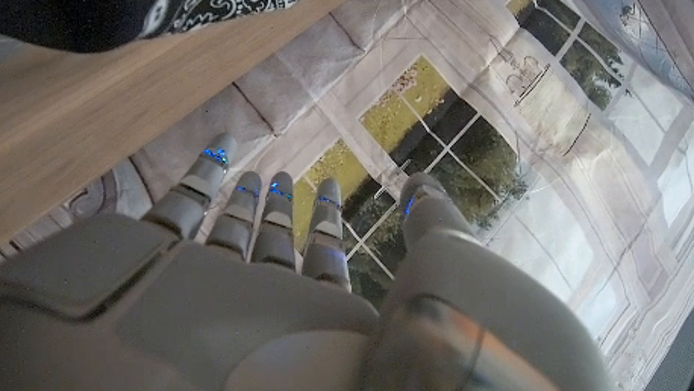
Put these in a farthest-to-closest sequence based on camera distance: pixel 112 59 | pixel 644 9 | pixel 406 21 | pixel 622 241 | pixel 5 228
pixel 644 9
pixel 622 241
pixel 406 21
pixel 5 228
pixel 112 59

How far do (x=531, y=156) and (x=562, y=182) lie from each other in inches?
2.44

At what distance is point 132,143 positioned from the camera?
35.8 cm

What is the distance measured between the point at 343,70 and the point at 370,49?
0.057 meters

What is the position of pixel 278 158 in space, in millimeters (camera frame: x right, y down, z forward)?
(-98, -48, 463)

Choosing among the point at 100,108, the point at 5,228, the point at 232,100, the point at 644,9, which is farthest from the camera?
the point at 644,9

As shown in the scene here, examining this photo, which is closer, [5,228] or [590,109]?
[5,228]

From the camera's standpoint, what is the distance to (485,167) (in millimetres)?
534

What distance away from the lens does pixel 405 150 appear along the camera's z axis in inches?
20.68

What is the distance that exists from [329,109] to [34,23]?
410 mm

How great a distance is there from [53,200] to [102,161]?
6.1cm

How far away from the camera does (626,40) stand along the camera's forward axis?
0.772m

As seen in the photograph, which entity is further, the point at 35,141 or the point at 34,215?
the point at 34,215

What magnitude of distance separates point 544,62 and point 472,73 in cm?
14.5

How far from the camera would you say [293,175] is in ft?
1.539

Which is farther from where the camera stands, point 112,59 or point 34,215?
point 34,215

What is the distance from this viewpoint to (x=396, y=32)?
0.537 metres

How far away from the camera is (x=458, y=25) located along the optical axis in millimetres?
565

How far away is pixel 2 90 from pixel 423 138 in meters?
0.476

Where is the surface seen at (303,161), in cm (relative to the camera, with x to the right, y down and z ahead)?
(-6.4, -4.5, 47.6)

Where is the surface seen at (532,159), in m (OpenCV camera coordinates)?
(0.285, -0.052, 0.552)

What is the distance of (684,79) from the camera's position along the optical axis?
82.7 cm

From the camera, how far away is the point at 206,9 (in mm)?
156
